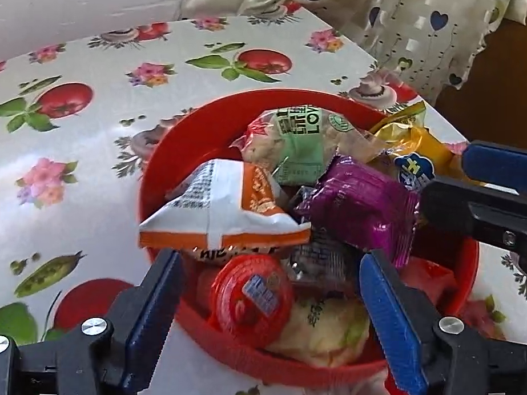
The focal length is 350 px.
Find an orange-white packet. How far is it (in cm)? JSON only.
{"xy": [226, 212], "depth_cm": 16.8}
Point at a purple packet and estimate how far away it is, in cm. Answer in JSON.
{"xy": [357, 206], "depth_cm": 17.7}
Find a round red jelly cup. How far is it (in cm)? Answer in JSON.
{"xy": [252, 298], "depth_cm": 15.8}
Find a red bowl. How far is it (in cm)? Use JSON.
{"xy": [272, 99], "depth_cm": 27.3}
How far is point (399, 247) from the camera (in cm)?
17.2
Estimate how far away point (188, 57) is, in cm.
41.3
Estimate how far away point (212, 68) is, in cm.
40.2
